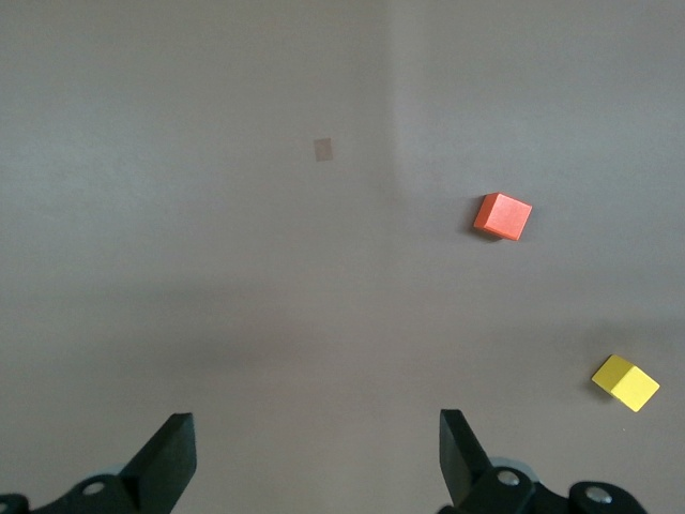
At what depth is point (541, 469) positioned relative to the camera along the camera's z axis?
2.080 feet

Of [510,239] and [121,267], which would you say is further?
[121,267]

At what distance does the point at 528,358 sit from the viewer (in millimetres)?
613

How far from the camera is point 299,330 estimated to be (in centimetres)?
60.3

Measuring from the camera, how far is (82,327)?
0.60 meters

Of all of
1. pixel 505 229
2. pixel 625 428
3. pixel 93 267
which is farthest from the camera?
pixel 625 428

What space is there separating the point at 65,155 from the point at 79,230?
10.5cm

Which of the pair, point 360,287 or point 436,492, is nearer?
point 360,287

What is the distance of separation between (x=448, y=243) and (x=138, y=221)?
44.0 cm

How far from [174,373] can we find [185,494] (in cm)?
19.5

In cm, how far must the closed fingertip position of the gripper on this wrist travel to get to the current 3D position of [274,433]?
50.7

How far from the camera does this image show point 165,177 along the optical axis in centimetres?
57.5

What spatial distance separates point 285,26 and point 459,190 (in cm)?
32.4

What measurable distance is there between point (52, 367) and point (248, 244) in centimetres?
34.7

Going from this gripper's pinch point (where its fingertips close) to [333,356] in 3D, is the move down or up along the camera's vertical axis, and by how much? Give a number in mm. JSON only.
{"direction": "down", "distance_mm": 76}

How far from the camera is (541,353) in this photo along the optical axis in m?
0.61

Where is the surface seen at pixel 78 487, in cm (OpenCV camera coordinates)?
(-6.7, 5.7, 10.3)

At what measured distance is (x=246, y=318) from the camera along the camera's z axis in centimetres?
60.0

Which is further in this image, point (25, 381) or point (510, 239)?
point (25, 381)

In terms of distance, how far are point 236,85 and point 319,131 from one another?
12.9 centimetres

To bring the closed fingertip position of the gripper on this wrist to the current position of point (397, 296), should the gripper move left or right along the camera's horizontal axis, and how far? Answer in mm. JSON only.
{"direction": "right", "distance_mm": 85}

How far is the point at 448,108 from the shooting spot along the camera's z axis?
1.863 ft

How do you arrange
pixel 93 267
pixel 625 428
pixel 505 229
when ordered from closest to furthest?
1. pixel 505 229
2. pixel 93 267
3. pixel 625 428

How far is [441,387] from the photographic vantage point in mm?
616

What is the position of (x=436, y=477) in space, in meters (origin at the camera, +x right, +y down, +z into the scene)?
(0.139, 0.331, 0.634)

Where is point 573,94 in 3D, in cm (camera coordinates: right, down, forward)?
(31.4, -23.0, 56.8)

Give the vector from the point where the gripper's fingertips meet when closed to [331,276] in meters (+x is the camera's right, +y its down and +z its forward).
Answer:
(-0.010, -0.041, 0.430)
